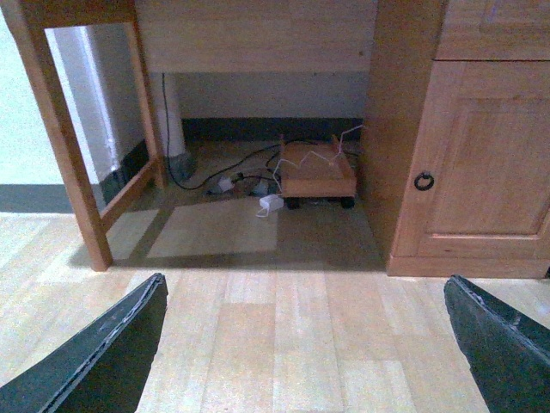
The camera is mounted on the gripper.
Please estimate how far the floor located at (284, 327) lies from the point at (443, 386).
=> Estimated: 32.9 cm.
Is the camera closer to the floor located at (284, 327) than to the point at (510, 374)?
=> no
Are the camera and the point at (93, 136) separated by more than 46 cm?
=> yes
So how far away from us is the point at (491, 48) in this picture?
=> The point at (491, 48) sits about 62.1 cm away.
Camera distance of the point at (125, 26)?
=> 101.4 cm or so.
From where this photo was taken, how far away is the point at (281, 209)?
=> It's about 120.2 cm away.
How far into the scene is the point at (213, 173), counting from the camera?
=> About 148.3 cm.
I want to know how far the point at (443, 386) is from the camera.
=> Roughly 63.0 cm.
